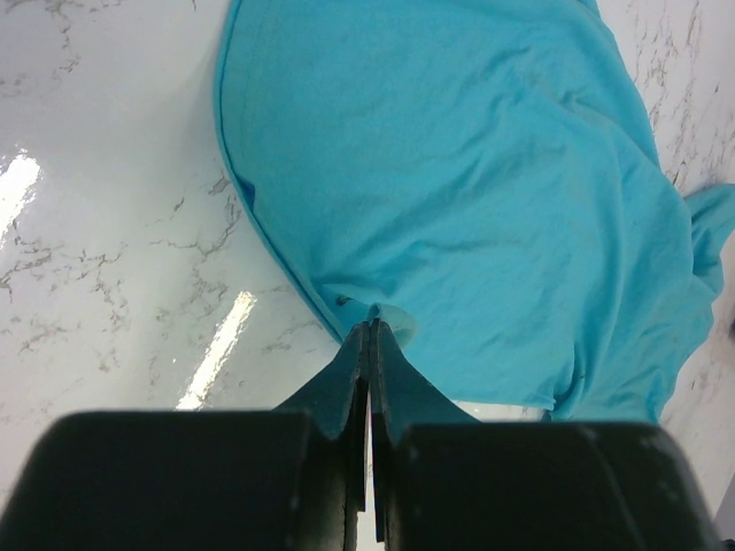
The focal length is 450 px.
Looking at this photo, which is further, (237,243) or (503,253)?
(503,253)

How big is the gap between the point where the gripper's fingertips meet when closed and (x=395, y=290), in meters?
0.135

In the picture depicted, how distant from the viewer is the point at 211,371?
239mm

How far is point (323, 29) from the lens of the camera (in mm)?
232

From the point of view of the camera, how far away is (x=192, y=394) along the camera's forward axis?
9.30 inches

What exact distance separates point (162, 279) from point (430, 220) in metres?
0.160

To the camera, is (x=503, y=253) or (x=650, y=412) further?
(x=650, y=412)

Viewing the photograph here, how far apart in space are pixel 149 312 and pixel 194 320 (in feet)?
0.071

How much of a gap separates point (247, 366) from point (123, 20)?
0.570ft

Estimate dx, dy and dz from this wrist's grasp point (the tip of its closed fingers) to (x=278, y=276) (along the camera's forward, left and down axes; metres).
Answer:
(0.099, 0.051, -0.019)

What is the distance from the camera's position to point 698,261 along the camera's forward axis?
46.9cm

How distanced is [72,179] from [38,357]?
3.16 inches

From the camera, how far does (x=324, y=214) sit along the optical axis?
0.830 feet

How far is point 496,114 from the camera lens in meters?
0.301

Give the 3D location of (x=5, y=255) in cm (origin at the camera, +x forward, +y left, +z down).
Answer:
(18.4, 15.3, -0.9)

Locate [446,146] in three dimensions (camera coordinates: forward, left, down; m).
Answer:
(0.286, -0.046, -0.083)

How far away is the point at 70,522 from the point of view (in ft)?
0.096

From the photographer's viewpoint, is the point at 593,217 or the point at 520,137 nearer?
the point at 520,137

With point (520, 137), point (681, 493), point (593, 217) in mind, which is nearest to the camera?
point (681, 493)

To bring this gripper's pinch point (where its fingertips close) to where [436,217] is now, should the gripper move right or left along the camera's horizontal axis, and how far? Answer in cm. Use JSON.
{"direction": "right", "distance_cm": 4.2}

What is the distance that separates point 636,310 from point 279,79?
0.377m

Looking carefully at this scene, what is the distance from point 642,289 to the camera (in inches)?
16.44

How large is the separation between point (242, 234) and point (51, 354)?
10.1 cm

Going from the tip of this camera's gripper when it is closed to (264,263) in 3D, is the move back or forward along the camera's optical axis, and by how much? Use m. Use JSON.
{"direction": "forward", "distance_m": 0.093}

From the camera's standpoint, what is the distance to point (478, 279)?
321 millimetres

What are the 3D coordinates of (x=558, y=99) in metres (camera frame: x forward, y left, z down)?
(0.324, -0.134, -0.129)

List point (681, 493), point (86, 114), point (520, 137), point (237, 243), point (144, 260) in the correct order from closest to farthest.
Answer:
point (681, 493) < point (86, 114) < point (144, 260) < point (237, 243) < point (520, 137)
